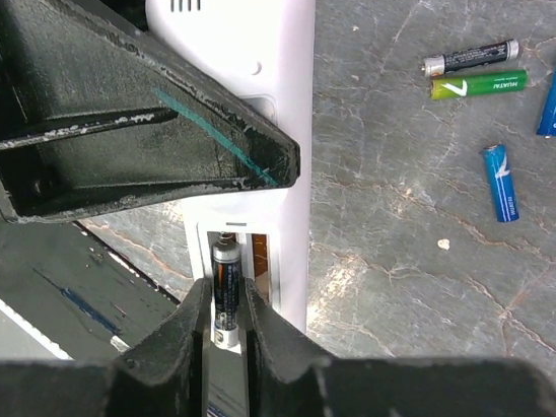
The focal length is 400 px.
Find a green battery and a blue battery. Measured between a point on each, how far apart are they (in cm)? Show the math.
Green battery: at (498, 82), depth ~ 20.0 cm
Blue battery: at (496, 158), depth ~ 20.9 cm
Offset across the image ~ 3.7 cm
Depth offset = 20.9 - 20.0 = 0.9 cm
Straight-line distance = sqrt(offset across the image**2 + depth offset**2) = sqrt(3.7**2 + 0.9**2) = 3.8 cm
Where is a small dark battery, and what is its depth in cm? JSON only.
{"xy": [225, 252], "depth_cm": 13.4}
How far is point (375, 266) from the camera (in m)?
0.255
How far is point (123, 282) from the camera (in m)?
0.320
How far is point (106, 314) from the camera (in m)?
0.333
